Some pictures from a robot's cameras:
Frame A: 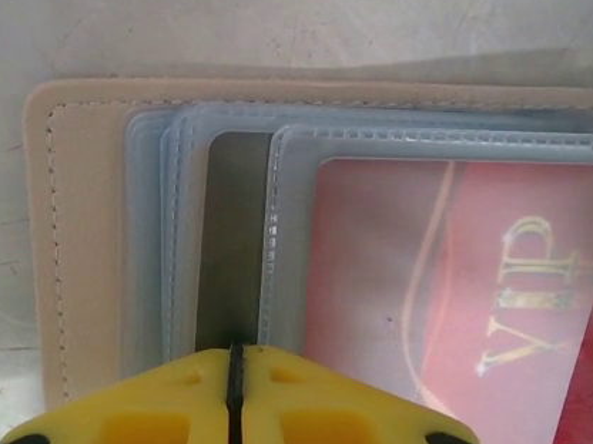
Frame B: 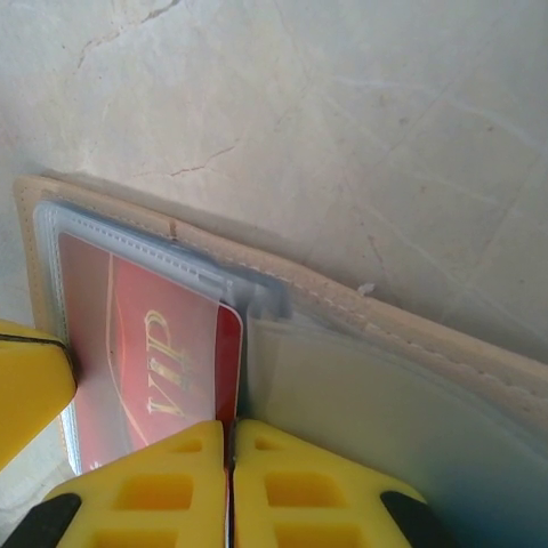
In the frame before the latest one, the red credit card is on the right.
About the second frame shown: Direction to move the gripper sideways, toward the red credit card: left.
